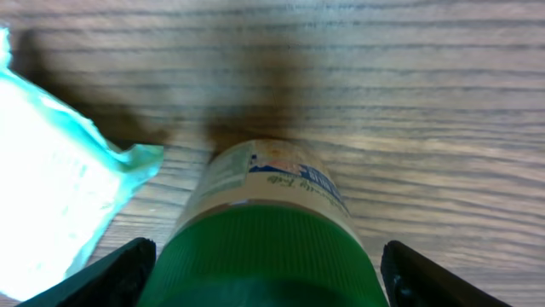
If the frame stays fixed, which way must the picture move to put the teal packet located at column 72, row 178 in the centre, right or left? right
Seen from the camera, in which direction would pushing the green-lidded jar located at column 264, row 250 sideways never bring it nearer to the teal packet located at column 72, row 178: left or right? right
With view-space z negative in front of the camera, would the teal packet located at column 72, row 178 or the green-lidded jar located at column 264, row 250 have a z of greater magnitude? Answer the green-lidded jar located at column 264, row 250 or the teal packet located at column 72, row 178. the teal packet
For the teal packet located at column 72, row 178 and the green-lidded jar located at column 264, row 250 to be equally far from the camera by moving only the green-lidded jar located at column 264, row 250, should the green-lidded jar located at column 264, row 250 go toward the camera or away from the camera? away from the camera
